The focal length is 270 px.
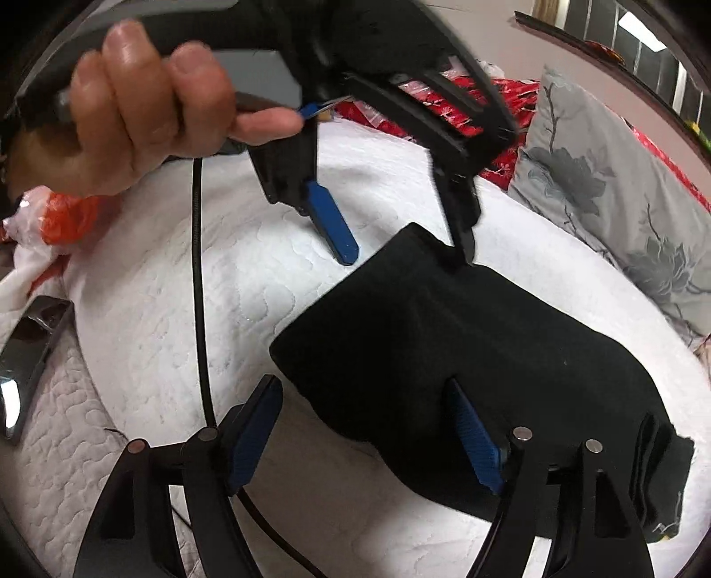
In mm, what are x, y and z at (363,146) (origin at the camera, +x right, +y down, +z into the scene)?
(1, -259, 392)

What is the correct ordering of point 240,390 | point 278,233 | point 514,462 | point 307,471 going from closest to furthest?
point 514,462 < point 307,471 < point 240,390 < point 278,233

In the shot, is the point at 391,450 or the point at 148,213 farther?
the point at 148,213

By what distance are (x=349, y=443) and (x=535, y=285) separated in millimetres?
212

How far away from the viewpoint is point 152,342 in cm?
13.2

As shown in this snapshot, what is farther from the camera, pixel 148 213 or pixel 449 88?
pixel 148 213

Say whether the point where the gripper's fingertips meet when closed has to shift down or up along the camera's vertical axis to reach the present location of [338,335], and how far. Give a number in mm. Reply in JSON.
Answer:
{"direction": "up", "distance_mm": 22}

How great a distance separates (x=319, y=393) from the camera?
119 millimetres

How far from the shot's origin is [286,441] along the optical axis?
106 millimetres

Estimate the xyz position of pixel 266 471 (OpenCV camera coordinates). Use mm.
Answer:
(-41, 70, 96)

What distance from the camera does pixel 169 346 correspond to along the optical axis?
0.133 m

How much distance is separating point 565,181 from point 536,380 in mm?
425

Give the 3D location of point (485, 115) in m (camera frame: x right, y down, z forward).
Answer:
(0.043, -0.067, 0.072)

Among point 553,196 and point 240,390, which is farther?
point 553,196

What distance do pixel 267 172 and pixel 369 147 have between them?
0.319 meters

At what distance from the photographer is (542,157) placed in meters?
0.348

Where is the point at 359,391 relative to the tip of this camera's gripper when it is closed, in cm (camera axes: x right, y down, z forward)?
(-0.3, 0.2, -0.9)

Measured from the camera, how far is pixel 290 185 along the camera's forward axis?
0.464 feet

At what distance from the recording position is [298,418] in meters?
0.113

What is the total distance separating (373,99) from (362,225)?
0.129m

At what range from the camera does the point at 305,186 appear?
0.139m

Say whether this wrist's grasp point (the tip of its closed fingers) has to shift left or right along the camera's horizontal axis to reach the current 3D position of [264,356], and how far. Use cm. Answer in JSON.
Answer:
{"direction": "left", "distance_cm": 5.3}

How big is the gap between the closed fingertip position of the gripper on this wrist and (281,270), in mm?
91

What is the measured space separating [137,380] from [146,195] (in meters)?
0.220

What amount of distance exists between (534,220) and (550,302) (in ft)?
0.655

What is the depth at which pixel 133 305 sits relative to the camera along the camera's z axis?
0.143m

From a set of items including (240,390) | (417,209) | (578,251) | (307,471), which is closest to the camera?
(307,471)
